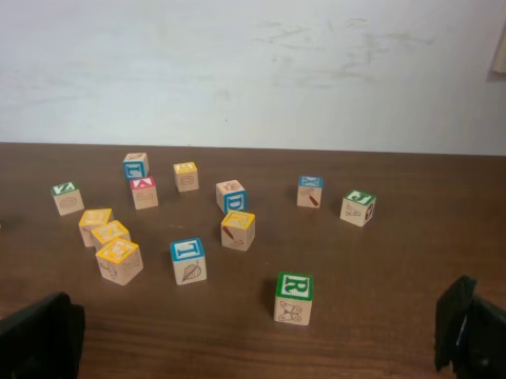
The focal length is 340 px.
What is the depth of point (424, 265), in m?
0.363
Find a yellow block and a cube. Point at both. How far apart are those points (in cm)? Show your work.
Yellow block: at (238, 219), depth ≈ 38.1 cm
Cube: at (187, 251), depth ≈ 33.4 cm
Difference across the image ≈ 5.7 cm
Depth difference = 38.1 − 33.4 = 4.7 cm
Total distance = √(difference across the image² + depth difference²) = √(5.7² + 4.7²) = 7.4 cm
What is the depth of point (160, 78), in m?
0.593
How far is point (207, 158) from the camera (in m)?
0.605
